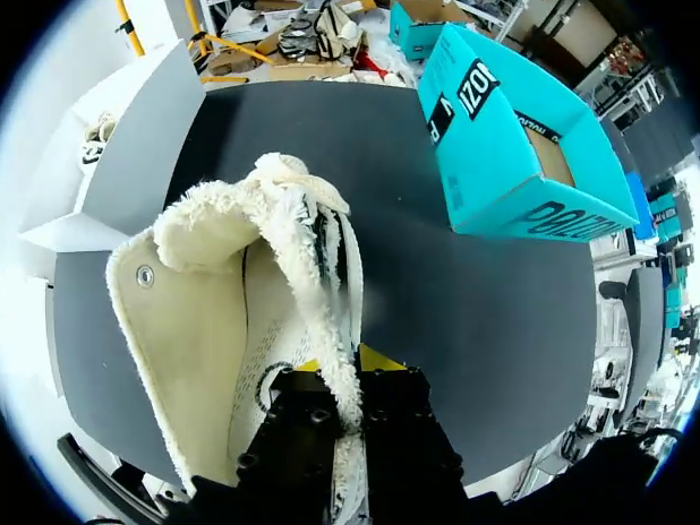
| the spot at pixel (x=389, y=178) depth from viewpoint (inches) | 11.4 |
| farther from viewpoint the spot at pixel (x=430, y=201) vs the spot at pixel (x=359, y=70) | spot at pixel (x=359, y=70) |
| real distance the spot at pixel (x=319, y=80) to the spot at pixel (x=389, y=178) (inches) | 9.0 |
